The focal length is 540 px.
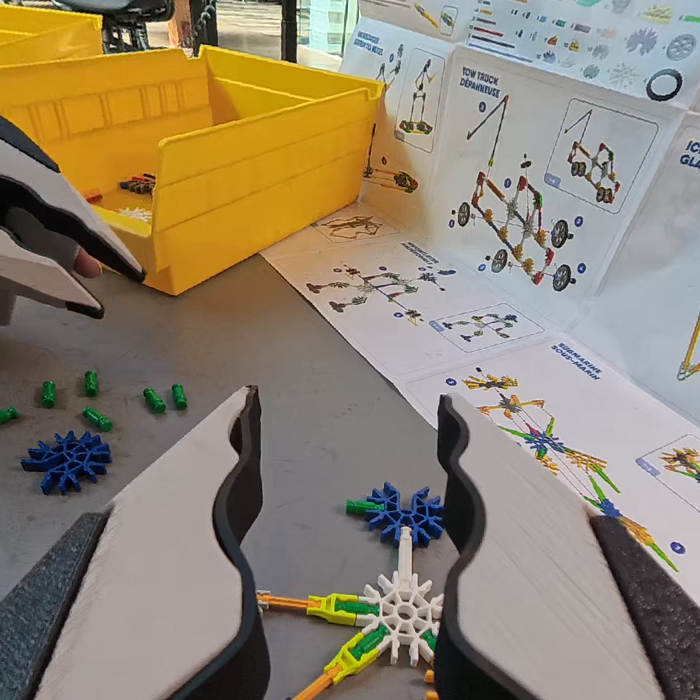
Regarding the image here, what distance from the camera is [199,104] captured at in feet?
2.056

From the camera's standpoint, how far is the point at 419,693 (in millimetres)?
171

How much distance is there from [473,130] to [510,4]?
76mm

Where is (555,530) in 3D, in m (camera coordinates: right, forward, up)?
(0.034, 0.085, -0.031)

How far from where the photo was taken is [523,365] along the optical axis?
358 mm

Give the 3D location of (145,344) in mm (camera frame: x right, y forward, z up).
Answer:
(-127, 344, -1)

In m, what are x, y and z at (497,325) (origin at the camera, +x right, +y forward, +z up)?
(0.107, 0.399, 0.012)

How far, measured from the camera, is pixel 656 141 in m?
0.351

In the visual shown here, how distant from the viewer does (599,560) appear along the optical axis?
0.079 metres

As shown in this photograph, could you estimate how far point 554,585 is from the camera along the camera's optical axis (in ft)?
0.243

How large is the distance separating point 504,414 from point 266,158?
256mm

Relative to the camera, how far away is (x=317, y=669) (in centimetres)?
17.6

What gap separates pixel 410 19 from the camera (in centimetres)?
50.7

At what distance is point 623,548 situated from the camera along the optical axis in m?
0.081
